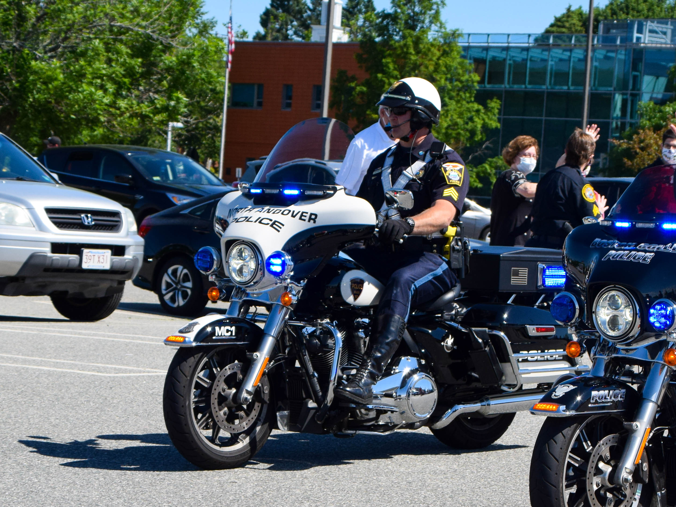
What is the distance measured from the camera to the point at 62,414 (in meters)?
6.59

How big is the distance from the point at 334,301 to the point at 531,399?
1323mm

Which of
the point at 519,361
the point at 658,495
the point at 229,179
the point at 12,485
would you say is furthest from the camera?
the point at 229,179

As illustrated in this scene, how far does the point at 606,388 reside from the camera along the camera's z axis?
3941 millimetres

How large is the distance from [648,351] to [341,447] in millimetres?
2593

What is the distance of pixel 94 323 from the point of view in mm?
11314

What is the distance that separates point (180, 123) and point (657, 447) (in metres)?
29.6

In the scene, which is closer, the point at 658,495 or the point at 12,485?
the point at 658,495

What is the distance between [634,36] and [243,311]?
47.3m

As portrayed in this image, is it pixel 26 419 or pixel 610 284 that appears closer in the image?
pixel 610 284

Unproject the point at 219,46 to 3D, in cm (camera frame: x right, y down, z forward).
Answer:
(-328, -574, 3117)

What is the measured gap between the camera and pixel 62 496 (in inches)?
187

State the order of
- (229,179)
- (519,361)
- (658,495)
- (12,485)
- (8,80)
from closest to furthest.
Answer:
(658,495)
(12,485)
(519,361)
(8,80)
(229,179)

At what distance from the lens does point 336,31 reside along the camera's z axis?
59980mm

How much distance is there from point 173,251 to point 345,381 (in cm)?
741

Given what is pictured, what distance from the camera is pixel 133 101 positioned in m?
29.2

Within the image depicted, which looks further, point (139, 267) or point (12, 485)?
point (139, 267)

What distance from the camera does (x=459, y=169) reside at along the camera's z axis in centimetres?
588

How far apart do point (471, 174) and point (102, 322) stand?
127 ft

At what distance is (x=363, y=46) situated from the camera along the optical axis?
46.5 metres

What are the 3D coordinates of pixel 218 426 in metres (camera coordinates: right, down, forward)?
(-0.56, 0.81, 5.25)

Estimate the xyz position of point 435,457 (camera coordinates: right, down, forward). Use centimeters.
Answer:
(53, 111, 605)

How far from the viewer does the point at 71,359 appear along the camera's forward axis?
28.3 feet
